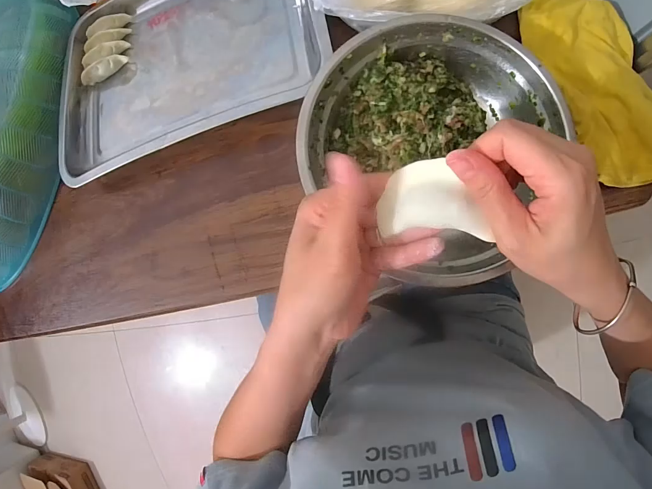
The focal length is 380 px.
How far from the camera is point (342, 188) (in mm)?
200

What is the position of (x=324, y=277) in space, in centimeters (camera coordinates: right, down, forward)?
(-0.1, 1.9, 21.8)

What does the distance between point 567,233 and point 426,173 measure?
0.275ft

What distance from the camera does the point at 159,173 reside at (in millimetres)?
393

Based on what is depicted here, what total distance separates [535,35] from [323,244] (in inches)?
12.86

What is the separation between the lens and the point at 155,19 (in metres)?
0.475

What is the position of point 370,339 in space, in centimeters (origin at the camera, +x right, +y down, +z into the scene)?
(5.2, 11.9, 46.3)

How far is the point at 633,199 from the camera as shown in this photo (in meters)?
0.318

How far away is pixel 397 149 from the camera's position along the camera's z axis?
1.052ft

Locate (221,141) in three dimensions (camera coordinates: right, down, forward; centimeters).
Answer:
(-11.3, -10.5, 38.1)

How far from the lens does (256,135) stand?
14.83 inches

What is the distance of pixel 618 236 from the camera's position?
100.7 centimetres

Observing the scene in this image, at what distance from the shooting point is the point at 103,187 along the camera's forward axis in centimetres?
40.1

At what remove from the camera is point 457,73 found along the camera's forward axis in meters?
0.329
